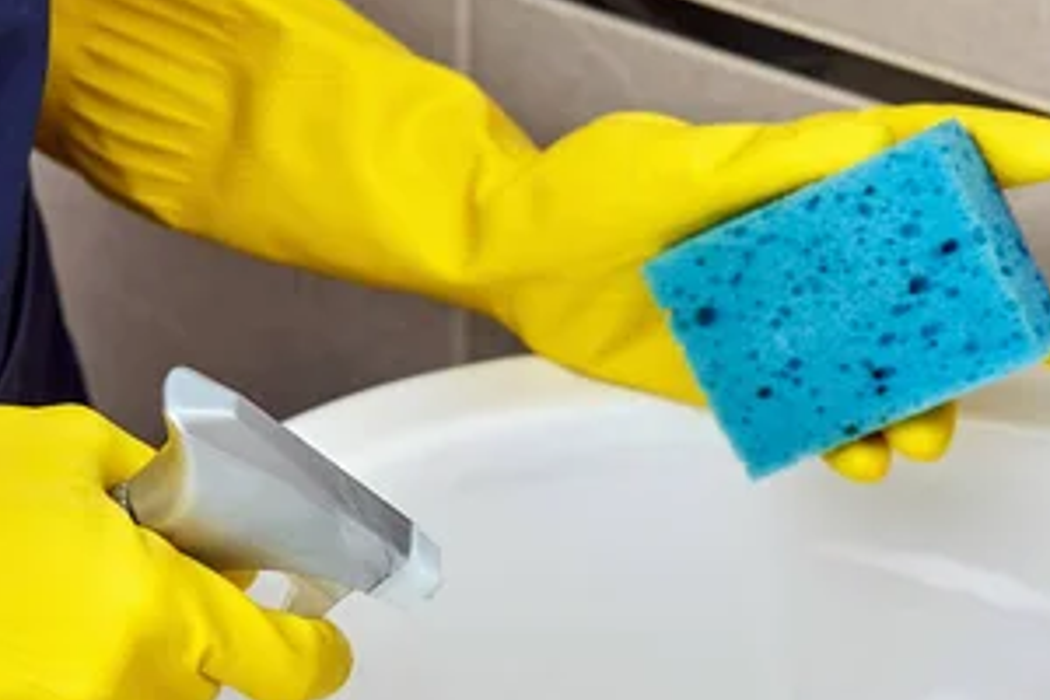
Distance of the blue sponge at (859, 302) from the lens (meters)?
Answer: about 1.243 meters
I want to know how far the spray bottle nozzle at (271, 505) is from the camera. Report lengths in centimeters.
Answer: about 109.7 centimeters
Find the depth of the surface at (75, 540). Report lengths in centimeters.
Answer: about 110.0 centimeters
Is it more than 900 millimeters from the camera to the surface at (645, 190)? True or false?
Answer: true
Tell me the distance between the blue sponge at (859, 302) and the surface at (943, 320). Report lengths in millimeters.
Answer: about 27 millimeters
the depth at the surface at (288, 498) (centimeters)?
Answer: about 109.8 centimeters
